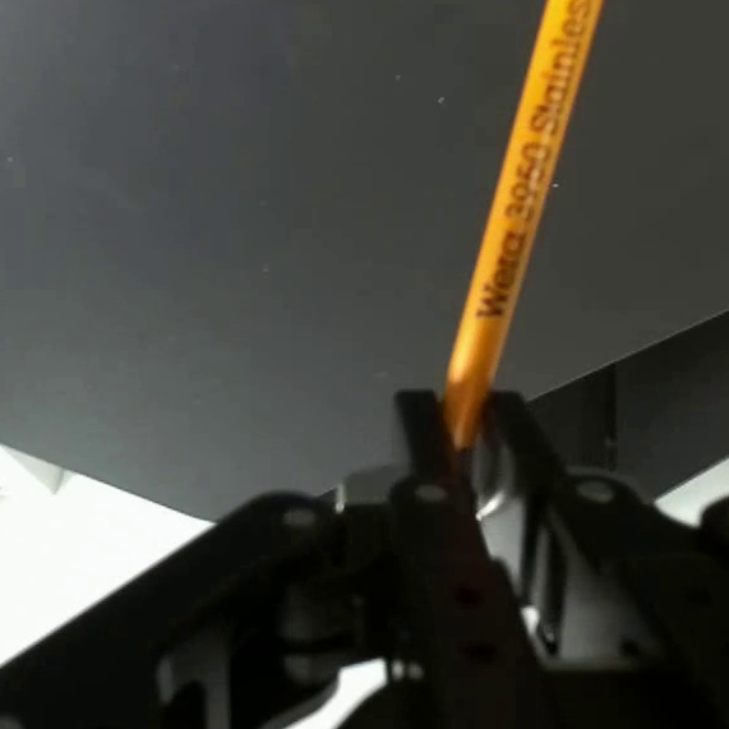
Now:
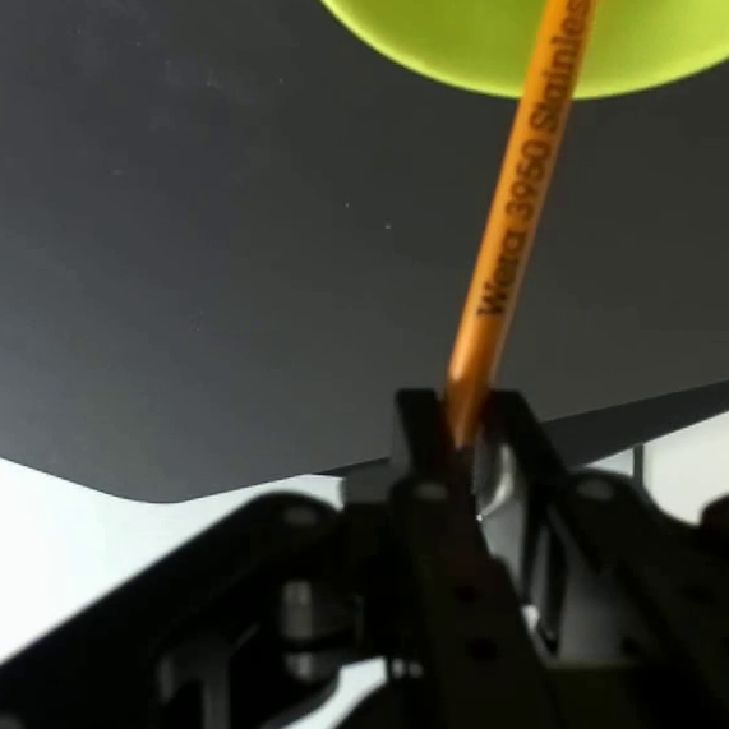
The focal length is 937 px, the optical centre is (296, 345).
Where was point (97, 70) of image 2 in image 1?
out of view
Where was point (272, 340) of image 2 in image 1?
[337, 275]
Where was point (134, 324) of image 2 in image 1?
[201, 271]
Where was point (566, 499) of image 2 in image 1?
on the gripper
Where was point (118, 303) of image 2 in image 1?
[184, 242]
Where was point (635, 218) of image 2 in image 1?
[689, 54]
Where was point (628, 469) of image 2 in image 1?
out of view
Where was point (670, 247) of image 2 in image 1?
out of view
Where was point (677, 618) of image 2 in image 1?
on the gripper
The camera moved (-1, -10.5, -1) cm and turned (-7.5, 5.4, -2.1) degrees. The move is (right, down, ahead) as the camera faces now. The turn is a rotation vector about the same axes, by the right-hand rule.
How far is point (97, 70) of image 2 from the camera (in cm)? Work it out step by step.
Match in image 1: out of view, so can't triangulate
Depth by eye: about 34.1 cm
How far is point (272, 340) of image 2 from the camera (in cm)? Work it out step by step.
Match in image 1: (337, 275)
Lens distortion: small
Corrected for the turn = (337, 275) rotated by (7.5, -5.4, 2.1) degrees = (253, 150)
Parallax in y = 150 - 340 = -190 px
Pixels from centre = 150 - 345 = -195 px
Depth = (focal length * move down - pixels from centre * move ahead) / parallax = (937 * (-10.5) - (-195) * (-1)) / (-190) = (-9838.5 - 195) / (-190) = -10033.5 / (-190) = 52.8 cm
